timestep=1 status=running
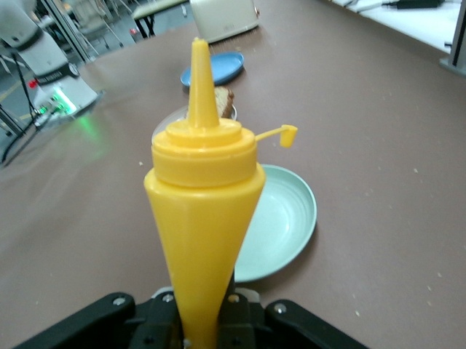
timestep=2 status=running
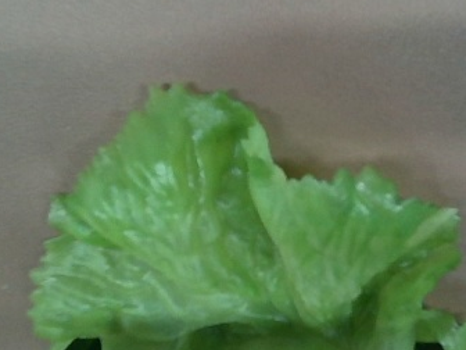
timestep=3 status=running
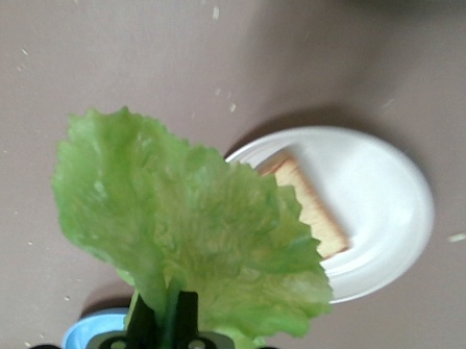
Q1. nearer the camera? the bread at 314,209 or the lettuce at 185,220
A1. the lettuce

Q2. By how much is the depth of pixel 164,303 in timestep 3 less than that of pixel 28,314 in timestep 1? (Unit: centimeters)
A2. 26.8 cm

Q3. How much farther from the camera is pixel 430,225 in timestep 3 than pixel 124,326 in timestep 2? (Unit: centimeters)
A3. 22.1 cm

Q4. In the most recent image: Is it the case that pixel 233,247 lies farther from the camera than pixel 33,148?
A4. no

